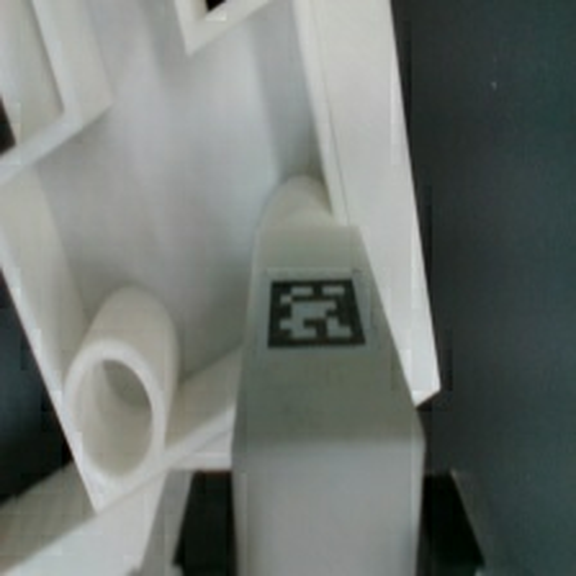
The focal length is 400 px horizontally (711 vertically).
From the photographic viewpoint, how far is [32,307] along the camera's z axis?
12.9 centimetres

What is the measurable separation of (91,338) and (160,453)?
3.2 cm

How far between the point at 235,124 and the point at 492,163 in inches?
3.85

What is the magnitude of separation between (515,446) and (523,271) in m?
0.048

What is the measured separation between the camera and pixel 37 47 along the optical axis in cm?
12.1

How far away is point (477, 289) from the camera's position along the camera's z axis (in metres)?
0.167

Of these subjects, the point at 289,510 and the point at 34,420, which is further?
the point at 34,420

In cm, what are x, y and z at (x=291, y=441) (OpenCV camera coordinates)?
(0.0, 1.4, 6.4)

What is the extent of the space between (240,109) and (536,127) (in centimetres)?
11.1

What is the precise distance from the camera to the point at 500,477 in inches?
7.41

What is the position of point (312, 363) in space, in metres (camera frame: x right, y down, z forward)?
(0.004, 0.008, 0.075)

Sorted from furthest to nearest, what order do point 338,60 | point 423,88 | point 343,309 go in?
point 423,88 → point 338,60 → point 343,309

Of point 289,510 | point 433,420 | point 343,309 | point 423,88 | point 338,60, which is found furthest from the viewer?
point 433,420

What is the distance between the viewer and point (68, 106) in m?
0.115

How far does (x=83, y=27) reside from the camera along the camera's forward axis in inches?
5.18

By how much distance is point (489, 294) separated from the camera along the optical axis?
16.8 centimetres

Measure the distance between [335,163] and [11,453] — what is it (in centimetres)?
14.8

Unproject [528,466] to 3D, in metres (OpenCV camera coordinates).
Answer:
(0.109, 0.048, 0.188)

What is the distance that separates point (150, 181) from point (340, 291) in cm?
8.6

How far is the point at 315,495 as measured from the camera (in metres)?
0.064

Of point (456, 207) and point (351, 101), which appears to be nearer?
point (351, 101)

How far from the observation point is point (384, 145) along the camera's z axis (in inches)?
4.79

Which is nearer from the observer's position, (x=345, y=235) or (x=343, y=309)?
(x=343, y=309)
